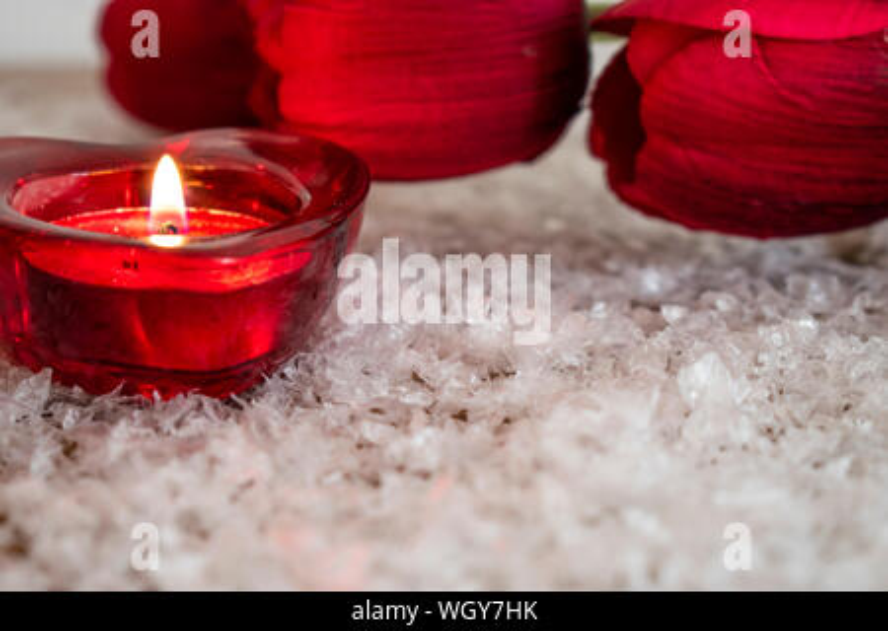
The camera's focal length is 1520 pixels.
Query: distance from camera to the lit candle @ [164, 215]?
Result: Approx. 10.3 inches.
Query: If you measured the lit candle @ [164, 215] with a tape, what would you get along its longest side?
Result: Approx. 1.5 inches.
